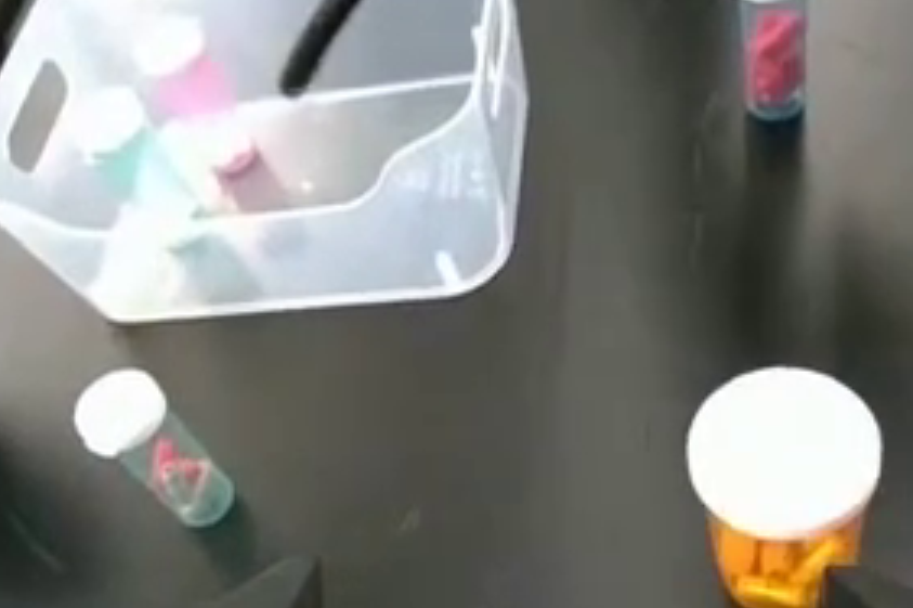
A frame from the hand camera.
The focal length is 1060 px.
- If a vertical line is drawn on the image halfway between the small bottle near (x=128, y=427) and the white cap near (x=784, y=440), is the small bottle near (x=128, y=427) to its left or right?
- left
- If a divider were set up midway between the white cap near (x=784, y=440) and the small bottle near (x=128, y=427), which compartment would the small bottle near (x=128, y=427) end up in, from the camera's view: left or right?
- left
